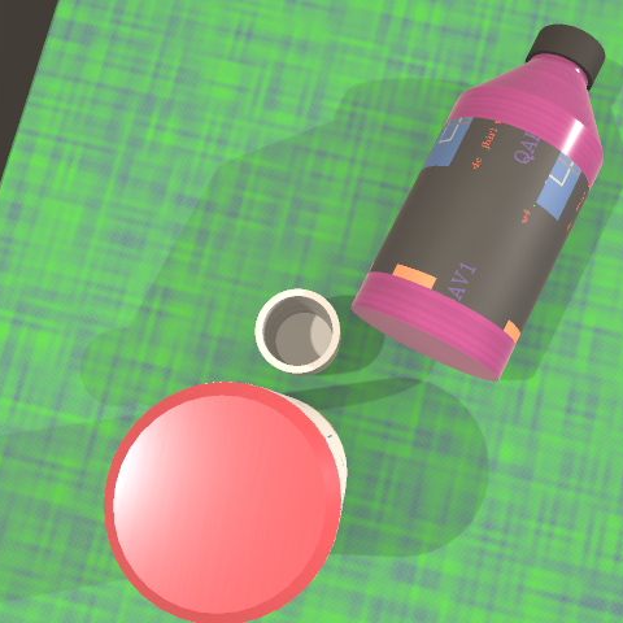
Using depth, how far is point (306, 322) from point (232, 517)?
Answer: 139 millimetres
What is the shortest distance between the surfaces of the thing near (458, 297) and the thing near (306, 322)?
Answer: 7 millimetres
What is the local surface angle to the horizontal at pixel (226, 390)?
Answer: 44°
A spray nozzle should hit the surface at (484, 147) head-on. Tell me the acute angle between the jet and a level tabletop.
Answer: 66°
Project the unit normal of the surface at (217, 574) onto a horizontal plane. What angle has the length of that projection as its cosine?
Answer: 90°
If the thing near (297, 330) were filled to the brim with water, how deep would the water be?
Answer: 38 millimetres
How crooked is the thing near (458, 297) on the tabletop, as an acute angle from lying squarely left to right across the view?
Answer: 63°
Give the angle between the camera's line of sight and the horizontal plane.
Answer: 81°
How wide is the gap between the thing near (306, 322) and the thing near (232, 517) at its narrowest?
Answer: 9 millimetres
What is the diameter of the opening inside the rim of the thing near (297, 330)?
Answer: 28 millimetres
